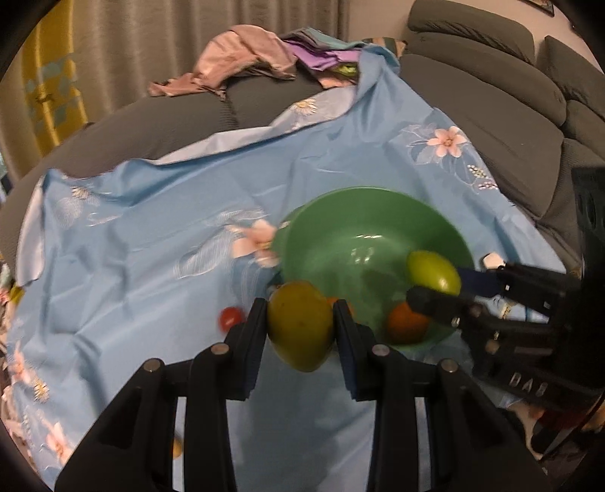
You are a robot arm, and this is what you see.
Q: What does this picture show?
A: A black gripper is holding a yellow-green fruit-like item in front of a green bowl on a blue flowered cloth.
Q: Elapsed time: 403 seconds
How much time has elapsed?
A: The elapsed time is 403 seconds.
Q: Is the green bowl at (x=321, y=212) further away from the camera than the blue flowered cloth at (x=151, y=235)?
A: no
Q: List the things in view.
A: Two black grippers, green bowl, fruit-like items, small red round item, blue flowered cloth, grey sofa, piled fabric, curtain
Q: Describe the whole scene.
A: A black gripper holds a rounded yellow-green item above a light blue cloth with a flower pattern. A green bowl with fruit-like items in it sits on the cloth, and a small red round item lies nearby. Behind are a dark grey sofa with a pile of fabric on it and a curtain, and a second black gripper reaches in from the right.
